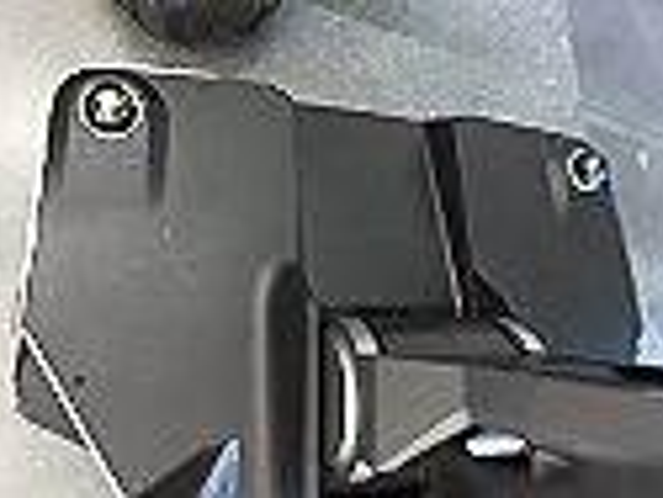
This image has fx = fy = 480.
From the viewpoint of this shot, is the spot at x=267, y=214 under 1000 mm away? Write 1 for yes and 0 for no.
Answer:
1
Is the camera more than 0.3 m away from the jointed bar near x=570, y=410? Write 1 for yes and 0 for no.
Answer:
0
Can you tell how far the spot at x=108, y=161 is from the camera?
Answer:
40.8 cm
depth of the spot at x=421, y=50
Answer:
92.7 cm
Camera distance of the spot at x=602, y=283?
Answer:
58.8 cm
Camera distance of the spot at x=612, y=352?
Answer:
56.8 cm
